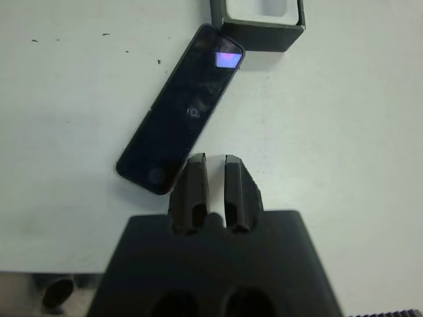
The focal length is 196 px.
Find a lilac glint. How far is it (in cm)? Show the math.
Position in the image: (228, 59)
Edge pixels: (214, 59), (238, 61)
Apparent span = √((238 - 214)² + (61 - 59)²) = 24 px
Real span ≈ 1.3 cm
Depth = focal length · real span / apparent span = 196 · 1.3 / 24 = 10.6 cm
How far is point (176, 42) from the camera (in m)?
0.111
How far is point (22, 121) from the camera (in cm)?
9.5
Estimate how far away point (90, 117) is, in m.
0.101
